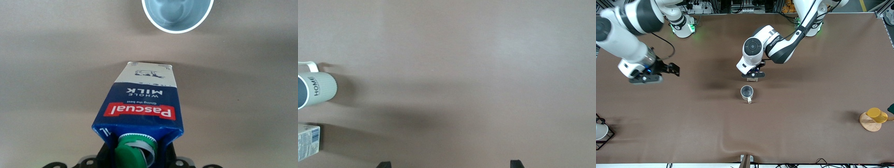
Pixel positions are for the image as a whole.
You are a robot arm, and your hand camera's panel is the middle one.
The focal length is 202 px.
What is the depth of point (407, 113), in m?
0.52
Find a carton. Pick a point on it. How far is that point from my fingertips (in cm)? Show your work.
Where the fingertips would meet: pixel (452, 163), depth ≈ 16.4 cm
Carton: pixel (308, 141), depth ≈ 48.5 cm
Ahead = object depth - fingertip depth = 48.5 - 16.4 = 32.1 cm
Right of the fingertips ≈ -37.2 cm
Down from the fingertips ≈ 6.4 cm
Straight-line distance = √(ahead² + right² + down²) = √(32.1² + (-37.2)² + 6.4²) = 49.6 cm
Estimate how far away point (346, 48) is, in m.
0.51
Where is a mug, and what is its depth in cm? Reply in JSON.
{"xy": [316, 88], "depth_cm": 44.9}
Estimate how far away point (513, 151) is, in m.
0.52
